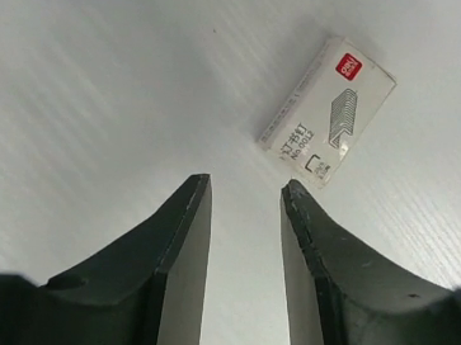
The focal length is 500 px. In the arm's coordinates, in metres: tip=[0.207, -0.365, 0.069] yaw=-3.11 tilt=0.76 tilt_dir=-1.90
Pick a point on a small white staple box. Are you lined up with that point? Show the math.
Small white staple box: at (342, 90)
Going straight down, the gripper lands at: (202, 155)
Gap right in the image ~ 0.054 m
Gap up in the image ~ 0.025 m
Image right, in the arm's axes = (cos(yaw), sin(yaw)) = (cos(-3.11), sin(-3.11)) = (-1.000, -0.032)
Image up, in the arm's axes = (-sin(yaw), cos(yaw)) = (0.032, -1.000)
Move = gap right * image right + gap up * image up = 0.054 * (-1.000, -0.032) + 0.025 * (0.032, -1.000) = (-0.053, -0.027) m
Goal = tip + move = (0.207, -0.365) + (-0.053, -0.027) = (0.154, -0.392) m
Length of the move = sqrt((-0.053)**2 + (-0.027)**2) = 0.059 m
Lined up (within 0.02 m)? 0.059 >= 0.02, so no
